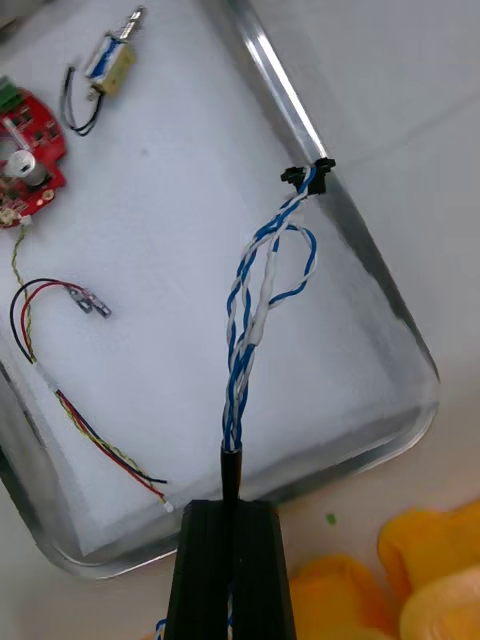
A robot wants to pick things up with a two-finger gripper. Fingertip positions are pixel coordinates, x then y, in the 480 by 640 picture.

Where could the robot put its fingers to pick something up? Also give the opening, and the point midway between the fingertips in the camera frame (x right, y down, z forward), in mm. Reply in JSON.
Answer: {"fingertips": [[85, 55], [137, 85]], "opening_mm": 38, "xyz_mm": [-73, -153, 239]}

